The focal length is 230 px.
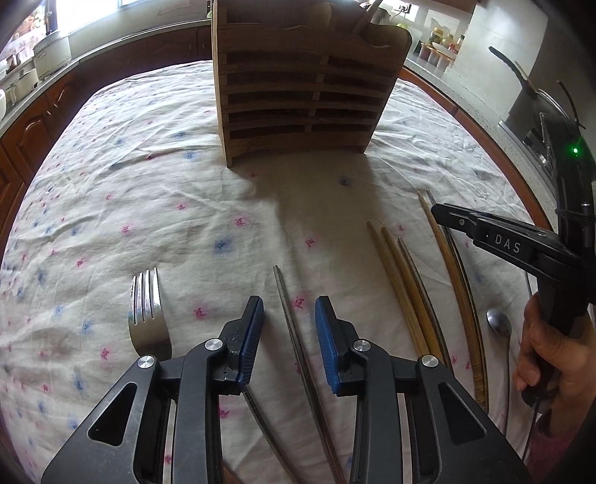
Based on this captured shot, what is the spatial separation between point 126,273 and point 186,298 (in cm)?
4.8

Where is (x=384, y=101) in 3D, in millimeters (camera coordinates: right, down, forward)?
(88, -128, 164)

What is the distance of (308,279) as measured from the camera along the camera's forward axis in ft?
0.454

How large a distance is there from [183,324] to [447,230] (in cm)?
22.6

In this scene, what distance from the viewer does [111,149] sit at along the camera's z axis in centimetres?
18.0

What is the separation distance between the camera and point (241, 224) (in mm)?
151

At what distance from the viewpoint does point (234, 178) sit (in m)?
0.172

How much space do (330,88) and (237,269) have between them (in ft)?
0.480

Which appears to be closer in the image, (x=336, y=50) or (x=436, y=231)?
(x=336, y=50)

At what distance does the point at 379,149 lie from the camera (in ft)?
0.729

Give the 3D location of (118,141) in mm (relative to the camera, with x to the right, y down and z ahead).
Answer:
(-187, -115, 186)

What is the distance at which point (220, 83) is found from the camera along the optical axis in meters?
0.116

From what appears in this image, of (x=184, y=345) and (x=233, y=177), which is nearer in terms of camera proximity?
(x=184, y=345)

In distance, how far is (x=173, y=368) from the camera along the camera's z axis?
2.59 inches

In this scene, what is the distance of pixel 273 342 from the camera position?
0.117m

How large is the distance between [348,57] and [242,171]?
12.3 centimetres

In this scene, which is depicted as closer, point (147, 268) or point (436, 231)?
point (147, 268)

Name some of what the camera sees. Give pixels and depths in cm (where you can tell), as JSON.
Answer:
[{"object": "cloth-covered counter", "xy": [186, 194], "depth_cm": 15.9}, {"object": "spoon", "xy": [499, 324]}, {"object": "wooden holder", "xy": [306, 86], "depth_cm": 13.6}, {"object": "metal chopstick", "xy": [286, 309], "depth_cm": 12.7}, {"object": "fork", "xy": [147, 313], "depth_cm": 10.5}]
